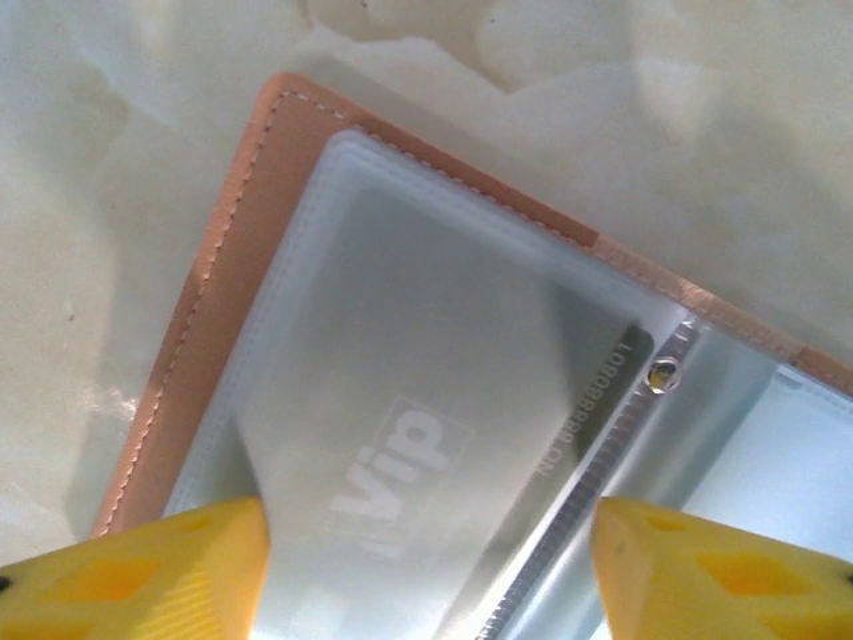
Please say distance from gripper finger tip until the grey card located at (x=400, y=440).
That's about 1.6 centimetres.
